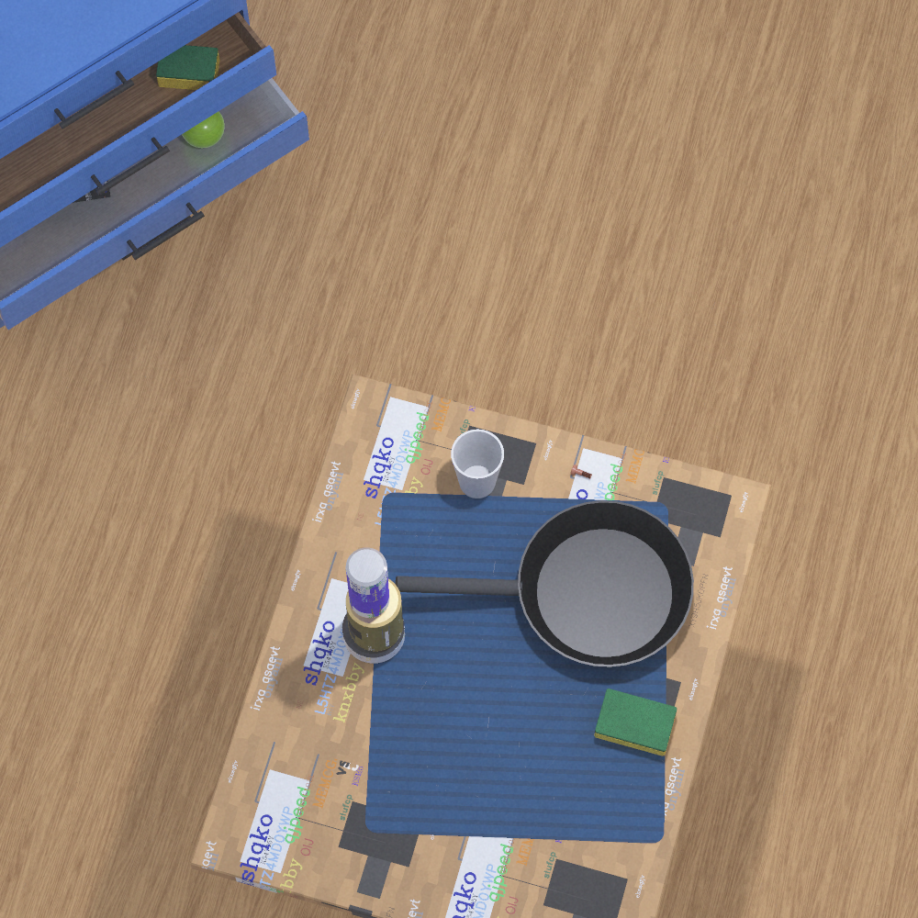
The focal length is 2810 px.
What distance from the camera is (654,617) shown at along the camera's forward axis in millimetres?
3855

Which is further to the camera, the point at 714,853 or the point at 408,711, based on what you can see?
the point at 714,853

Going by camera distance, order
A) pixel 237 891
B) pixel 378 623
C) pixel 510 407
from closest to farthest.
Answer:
pixel 378 623, pixel 237 891, pixel 510 407

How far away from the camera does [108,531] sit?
15.620ft

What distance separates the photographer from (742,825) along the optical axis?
456.9 cm

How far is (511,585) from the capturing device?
3.828 meters

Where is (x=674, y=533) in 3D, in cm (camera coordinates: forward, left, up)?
(385.6, -29.5, -10.3)

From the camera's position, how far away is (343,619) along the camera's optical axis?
3.826m

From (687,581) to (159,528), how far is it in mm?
1235

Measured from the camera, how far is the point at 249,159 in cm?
472.3

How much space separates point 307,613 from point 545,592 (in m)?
0.329

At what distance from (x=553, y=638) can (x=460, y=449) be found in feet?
0.952

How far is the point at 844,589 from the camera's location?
4.718 meters

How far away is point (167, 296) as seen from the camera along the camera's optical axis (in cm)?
492.3

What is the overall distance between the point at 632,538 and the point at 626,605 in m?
0.099

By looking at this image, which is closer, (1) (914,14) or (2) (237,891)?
(2) (237,891)

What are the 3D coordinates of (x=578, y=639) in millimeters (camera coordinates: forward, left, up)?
(3843, -164, -247)

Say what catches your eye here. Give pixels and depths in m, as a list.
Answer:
- sponge (635, 722): 3.775 m
- cup (477, 462): 3.929 m
